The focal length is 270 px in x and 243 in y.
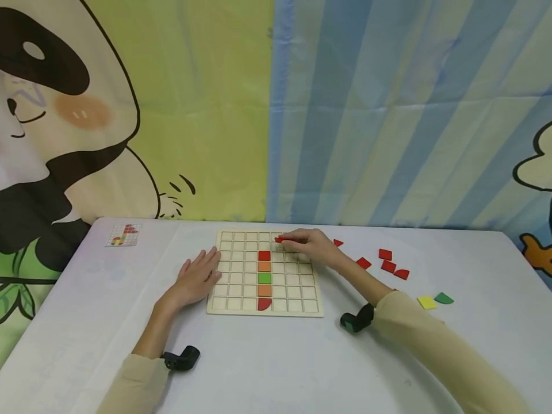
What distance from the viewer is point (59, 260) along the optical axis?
53.0cm

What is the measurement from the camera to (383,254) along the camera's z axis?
2.048 ft

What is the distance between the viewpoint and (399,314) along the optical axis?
16.20 inches

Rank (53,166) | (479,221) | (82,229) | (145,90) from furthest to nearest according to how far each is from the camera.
(479,221)
(82,229)
(53,166)
(145,90)

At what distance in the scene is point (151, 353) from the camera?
38.0 centimetres

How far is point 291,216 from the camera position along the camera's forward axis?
63.8 cm

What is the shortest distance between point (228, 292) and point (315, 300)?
0.555 ft

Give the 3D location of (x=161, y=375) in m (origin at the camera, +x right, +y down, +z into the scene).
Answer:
(-0.170, 0.278, 0.382)

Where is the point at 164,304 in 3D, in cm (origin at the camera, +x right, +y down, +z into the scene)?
(-18.7, 18.2, 43.2)

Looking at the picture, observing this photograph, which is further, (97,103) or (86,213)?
(86,213)

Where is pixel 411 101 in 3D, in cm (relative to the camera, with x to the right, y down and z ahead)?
(20.8, -18.0, 44.4)

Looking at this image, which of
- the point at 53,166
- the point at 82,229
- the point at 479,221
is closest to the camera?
the point at 53,166

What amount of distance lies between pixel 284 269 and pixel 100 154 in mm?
458

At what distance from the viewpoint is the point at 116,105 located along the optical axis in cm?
42.0

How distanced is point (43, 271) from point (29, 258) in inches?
1.74

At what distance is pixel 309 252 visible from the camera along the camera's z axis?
51.9cm

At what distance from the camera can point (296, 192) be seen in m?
0.581

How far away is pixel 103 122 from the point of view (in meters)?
0.447

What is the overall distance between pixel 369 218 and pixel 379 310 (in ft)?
0.919

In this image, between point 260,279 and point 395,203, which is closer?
point 260,279

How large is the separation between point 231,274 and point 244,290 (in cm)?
4.8

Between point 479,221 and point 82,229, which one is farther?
point 479,221

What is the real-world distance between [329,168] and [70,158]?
1.706 ft
